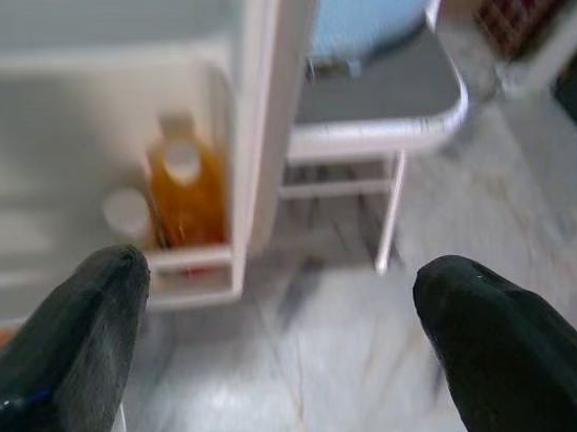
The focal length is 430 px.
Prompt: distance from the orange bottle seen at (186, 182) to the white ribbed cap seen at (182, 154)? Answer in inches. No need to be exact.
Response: 1 in.

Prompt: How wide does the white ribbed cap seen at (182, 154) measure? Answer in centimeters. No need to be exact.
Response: 3 cm.

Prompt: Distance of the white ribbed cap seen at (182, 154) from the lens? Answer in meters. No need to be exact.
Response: 0.33 m.

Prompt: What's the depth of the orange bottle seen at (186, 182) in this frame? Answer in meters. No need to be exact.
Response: 0.34 m.

